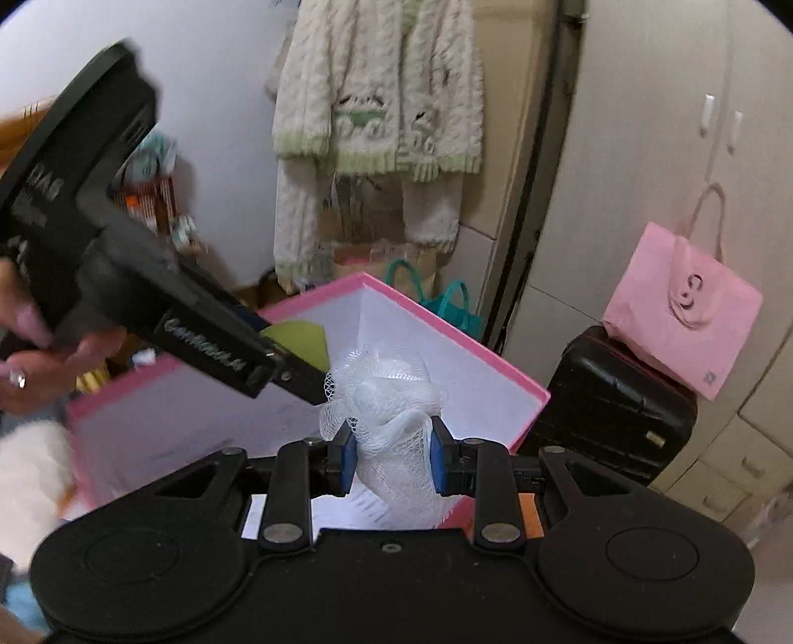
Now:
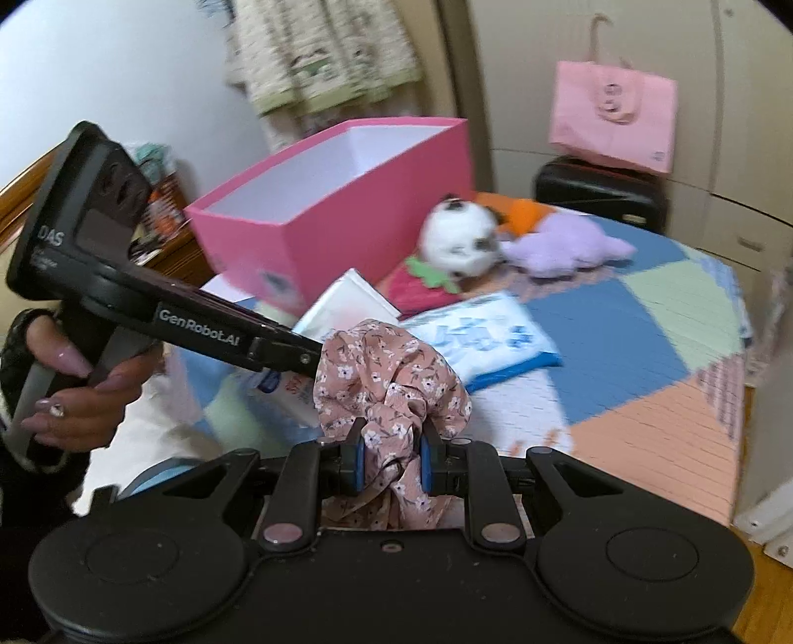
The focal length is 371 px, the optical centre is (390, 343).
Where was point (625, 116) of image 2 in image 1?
[698, 322]
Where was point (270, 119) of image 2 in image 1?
[286, 165]
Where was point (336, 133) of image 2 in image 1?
[345, 291]
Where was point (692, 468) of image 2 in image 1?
out of view
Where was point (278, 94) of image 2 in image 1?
[306, 138]
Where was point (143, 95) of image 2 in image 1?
[172, 71]
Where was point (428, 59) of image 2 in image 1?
[494, 149]
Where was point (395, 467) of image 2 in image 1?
moved
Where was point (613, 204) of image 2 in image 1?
[640, 419]
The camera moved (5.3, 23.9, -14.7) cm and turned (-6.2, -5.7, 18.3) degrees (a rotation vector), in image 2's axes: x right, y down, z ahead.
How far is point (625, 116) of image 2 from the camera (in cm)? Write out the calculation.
Match in image 1: (698, 322)
Lens distortion: too large to triangulate
Estimated depth: about 62.3 cm
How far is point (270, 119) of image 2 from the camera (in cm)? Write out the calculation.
Match in image 1: (286, 165)
Lens distortion: too large to triangulate
Estimated depth: about 90.1 cm
